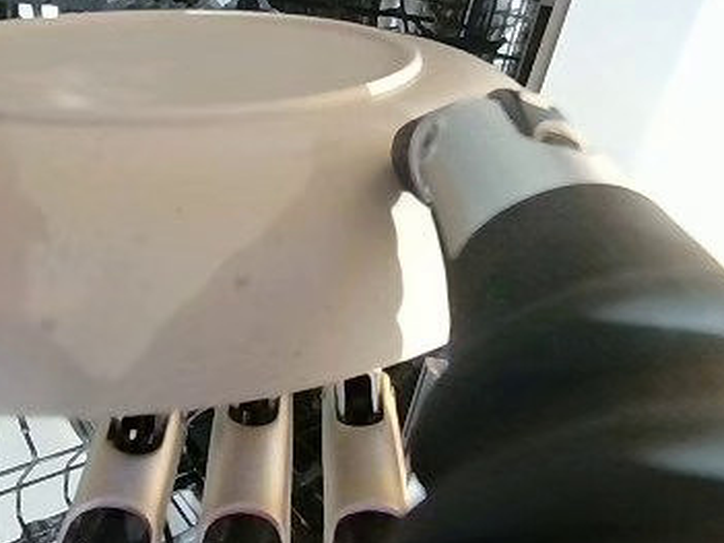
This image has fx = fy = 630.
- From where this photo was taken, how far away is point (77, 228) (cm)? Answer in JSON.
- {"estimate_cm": 9.1}
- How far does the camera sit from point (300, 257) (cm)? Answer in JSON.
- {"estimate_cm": 10.2}
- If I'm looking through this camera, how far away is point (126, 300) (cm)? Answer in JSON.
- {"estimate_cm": 9.2}
